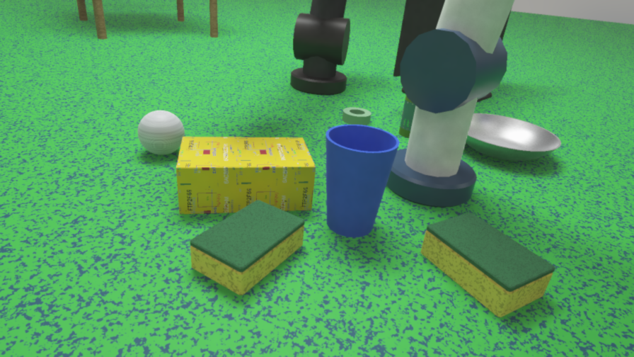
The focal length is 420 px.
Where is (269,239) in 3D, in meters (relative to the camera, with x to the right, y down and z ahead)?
(-0.047, 0.060, 0.417)

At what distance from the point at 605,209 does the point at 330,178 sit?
434mm

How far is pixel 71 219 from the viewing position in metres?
0.473

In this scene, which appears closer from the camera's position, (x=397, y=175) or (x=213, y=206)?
(x=213, y=206)

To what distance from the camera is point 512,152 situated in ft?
2.268

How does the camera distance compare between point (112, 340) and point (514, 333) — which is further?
point (514, 333)

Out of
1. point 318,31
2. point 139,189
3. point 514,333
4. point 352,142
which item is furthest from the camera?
point 318,31

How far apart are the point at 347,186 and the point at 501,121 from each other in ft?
1.736

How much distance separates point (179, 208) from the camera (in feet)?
1.631

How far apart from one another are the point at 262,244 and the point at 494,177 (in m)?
0.439

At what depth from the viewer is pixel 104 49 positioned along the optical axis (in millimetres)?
1227

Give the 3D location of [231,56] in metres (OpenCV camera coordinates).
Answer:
(-0.267, -0.378, 1.294)

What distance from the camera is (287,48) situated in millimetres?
1489

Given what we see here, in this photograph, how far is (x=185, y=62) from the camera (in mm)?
1171

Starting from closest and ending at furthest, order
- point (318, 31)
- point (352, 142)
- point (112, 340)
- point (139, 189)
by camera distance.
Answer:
1. point (112, 340)
2. point (352, 142)
3. point (139, 189)
4. point (318, 31)

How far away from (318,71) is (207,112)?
309mm

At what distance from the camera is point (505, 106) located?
3.484 ft

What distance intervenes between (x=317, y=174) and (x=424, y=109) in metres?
0.186

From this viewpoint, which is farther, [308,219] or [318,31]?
[318,31]

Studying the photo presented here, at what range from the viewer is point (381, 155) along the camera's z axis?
17.07 inches

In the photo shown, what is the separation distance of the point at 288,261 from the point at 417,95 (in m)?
0.266

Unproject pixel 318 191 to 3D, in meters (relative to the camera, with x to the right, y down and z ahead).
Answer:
(0.001, 0.018, 0.582)

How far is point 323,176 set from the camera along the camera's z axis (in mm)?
626
